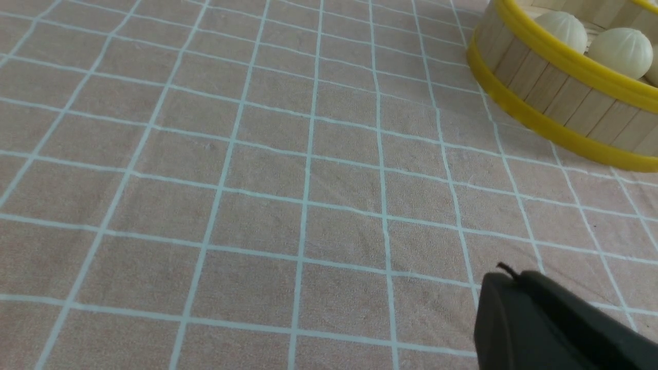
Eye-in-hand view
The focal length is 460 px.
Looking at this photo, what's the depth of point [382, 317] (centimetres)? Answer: 23.2 cm
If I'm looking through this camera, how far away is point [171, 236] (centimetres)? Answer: 23.4 cm
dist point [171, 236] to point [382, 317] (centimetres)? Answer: 11.3 cm
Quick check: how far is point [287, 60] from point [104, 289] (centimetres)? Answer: 22.6 cm
